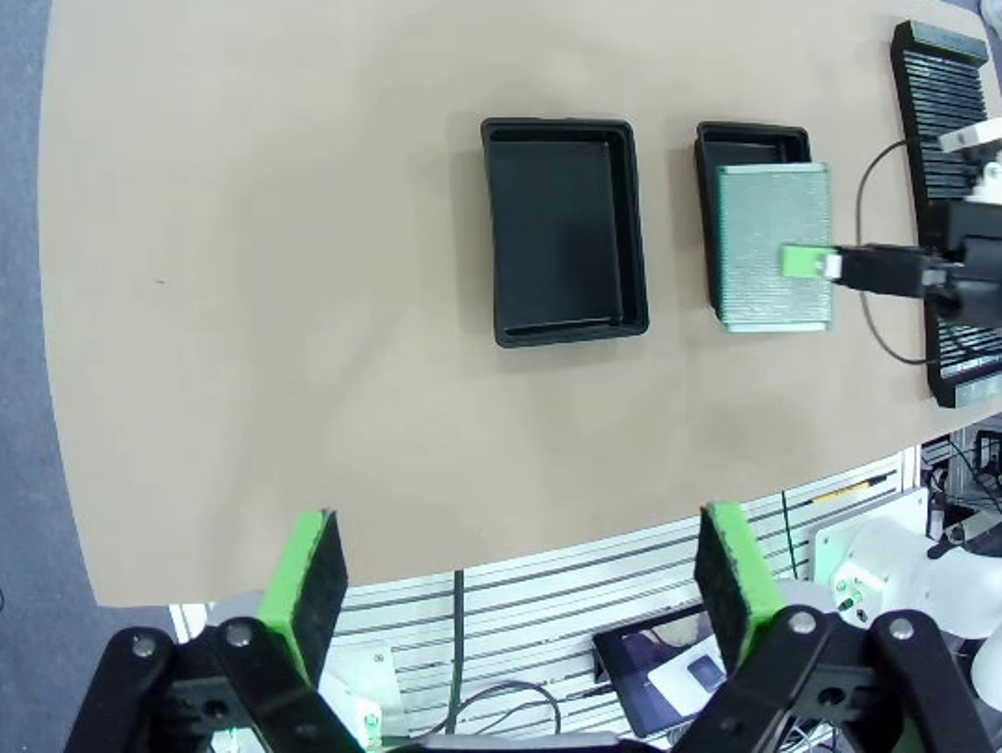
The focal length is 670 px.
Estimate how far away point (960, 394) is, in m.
0.693
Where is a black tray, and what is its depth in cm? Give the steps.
Pixel: (563, 185)
Edges: (495, 234), (638, 224)
Span in pixels = √((638 − 495)² + (234 − 224)²) = 143 px
True span ≈ 12.7 cm
Depth = focal length × true span / span in pixels = 670 × 12.7 / 143 = 59.5 cm
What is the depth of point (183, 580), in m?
0.494
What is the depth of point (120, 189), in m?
0.477
